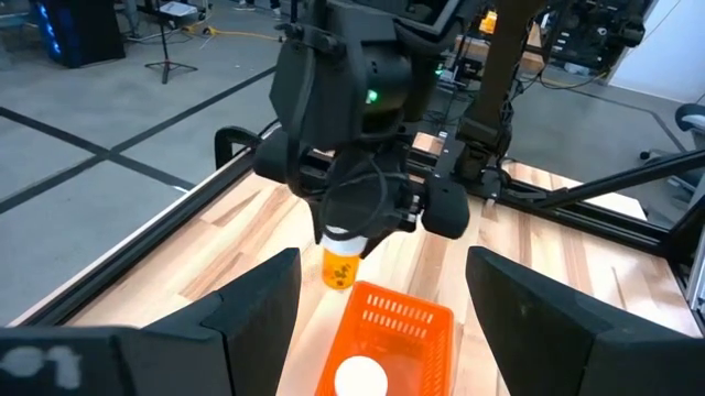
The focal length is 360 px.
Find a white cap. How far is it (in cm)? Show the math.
Pixel: (360, 375)
Edges: (335, 376), (386, 376)
Size in the image = 386 - 335 = 51 px
Real size ≈ 4.4 cm
Depth = focal length * real size / size in the image = 360 * 4.4 / 51 = 31.1 cm
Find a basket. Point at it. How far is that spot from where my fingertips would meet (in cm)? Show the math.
Where the fingertips would meet: at (388, 263), depth ≈ 11.0 cm
Basket: at (394, 330), depth ≈ 41.5 cm
Ahead = object depth - fingertip depth = 41.5 - 11.0 = 30.5 cm
Right of the fingertips ≈ 3.6 cm
Down from the fingertips ≈ 13.2 cm
Total distance = sqrt(ahead^2 + right^2 + down^2) = sqrt(30.5^2 + 3.6^2 + 13.2^2) = 33.4 cm
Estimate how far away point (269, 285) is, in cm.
7.9
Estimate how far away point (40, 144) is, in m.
1.909
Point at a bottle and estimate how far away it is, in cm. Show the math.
Pixel: (342, 251)
Edges: (322, 261), (359, 264)
Size in the image = sqrt((359 - 322)^2 + (264 - 261)^2) = 37 px
Real size ≈ 3.7 cm
Depth = focal length * real size / size in the image = 360 * 3.7 / 37 = 36.0 cm
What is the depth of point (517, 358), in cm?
8.0
